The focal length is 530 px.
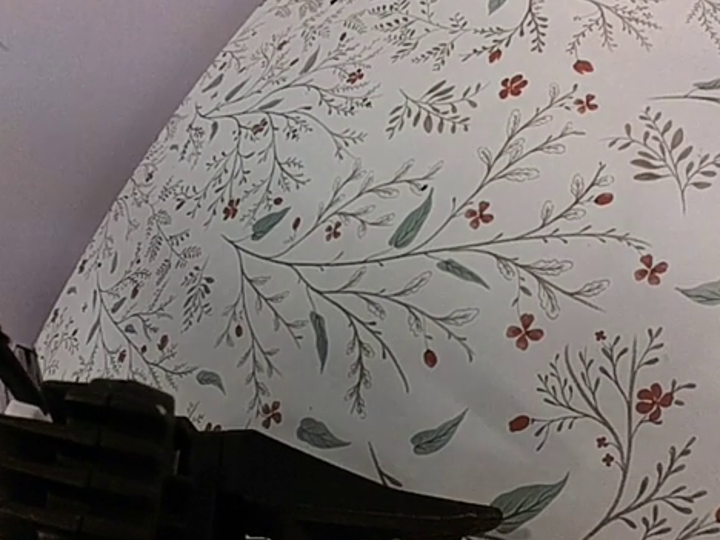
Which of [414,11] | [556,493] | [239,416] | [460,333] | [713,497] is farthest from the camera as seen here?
[414,11]

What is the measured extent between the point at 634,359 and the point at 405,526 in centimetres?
10.1

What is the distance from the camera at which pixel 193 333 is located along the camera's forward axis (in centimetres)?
32.7

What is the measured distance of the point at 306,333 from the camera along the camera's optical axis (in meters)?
0.265

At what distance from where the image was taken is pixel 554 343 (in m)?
0.187

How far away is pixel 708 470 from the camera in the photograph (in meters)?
0.133

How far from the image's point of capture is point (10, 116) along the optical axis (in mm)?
460

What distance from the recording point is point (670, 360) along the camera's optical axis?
15.7 centimetres

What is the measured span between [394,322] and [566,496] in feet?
0.357

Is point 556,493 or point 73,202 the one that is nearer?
point 556,493

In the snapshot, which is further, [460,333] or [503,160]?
[503,160]

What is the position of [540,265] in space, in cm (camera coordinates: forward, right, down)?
(20.4, 7.3, -0.2)

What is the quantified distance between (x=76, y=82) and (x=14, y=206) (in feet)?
0.502

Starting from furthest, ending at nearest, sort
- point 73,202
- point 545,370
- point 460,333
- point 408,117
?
1. point 73,202
2. point 408,117
3. point 460,333
4. point 545,370

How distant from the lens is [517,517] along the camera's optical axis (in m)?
0.165

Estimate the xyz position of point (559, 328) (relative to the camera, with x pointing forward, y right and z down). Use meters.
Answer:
(0.188, 0.075, 0.022)

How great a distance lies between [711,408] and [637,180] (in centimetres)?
9.7

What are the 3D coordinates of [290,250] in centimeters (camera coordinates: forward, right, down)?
(30.4, -4.1, -1.2)

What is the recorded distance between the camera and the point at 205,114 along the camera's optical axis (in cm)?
47.5

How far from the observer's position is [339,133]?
1.074 ft

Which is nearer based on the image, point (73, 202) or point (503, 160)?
point (503, 160)

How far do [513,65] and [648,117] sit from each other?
0.288 feet

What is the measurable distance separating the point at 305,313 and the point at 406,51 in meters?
0.186
